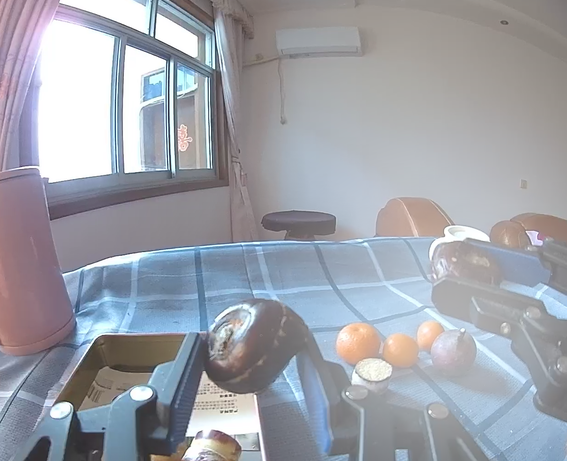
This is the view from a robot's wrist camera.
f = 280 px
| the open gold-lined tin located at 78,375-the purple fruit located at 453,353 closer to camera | The open gold-lined tin. |
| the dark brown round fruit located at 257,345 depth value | 9.3 cm. |
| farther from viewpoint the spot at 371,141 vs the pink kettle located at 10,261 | The spot at 371,141. |
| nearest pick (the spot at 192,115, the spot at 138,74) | The spot at 138,74. |
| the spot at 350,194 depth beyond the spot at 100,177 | 138.8 cm. |
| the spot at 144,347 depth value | 22.4 cm. |
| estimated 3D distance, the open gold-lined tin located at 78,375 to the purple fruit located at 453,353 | 33.9 cm. |
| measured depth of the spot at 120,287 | 37.1 cm. |
